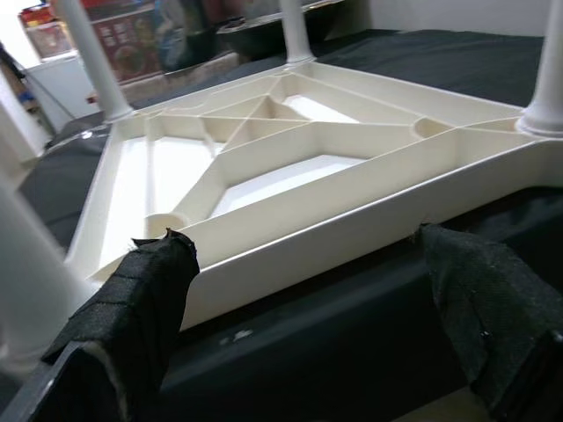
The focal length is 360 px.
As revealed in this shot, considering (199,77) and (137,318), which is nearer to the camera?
(137,318)

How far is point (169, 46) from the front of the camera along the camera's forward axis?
1.136 meters

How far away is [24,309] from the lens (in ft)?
0.513

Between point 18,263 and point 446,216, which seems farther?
point 446,216

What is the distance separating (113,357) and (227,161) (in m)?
0.259

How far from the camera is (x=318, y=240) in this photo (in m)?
0.188

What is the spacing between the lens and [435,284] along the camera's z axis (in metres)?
0.094

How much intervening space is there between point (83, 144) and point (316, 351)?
61.5 centimetres

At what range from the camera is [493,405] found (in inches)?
2.70

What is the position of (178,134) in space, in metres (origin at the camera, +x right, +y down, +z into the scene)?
(-0.142, -0.109, 0.481)

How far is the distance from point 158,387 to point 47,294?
0.378 feet

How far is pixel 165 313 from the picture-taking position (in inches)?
3.12

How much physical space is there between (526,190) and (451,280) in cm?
17.3

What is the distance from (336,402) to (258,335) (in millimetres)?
58

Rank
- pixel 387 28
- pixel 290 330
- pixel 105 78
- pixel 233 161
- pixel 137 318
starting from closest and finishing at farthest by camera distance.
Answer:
pixel 137 318, pixel 290 330, pixel 233 161, pixel 105 78, pixel 387 28

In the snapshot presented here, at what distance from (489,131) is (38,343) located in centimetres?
27.8

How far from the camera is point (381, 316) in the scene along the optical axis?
7.36 inches

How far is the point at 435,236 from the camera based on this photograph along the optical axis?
0.093 meters

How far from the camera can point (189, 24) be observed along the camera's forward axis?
114.4cm

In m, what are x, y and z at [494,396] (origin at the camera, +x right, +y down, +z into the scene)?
(0.041, 0.035, 0.069)

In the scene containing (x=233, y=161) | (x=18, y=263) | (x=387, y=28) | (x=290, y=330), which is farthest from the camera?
(x=387, y=28)

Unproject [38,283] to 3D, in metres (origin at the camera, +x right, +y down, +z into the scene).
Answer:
(-0.108, 0.030, 0.158)

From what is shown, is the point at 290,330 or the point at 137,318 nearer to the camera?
the point at 137,318
